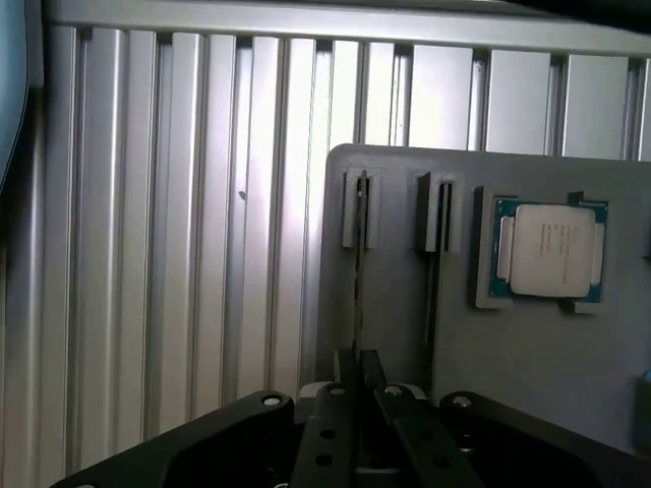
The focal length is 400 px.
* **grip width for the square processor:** 52 millimetres
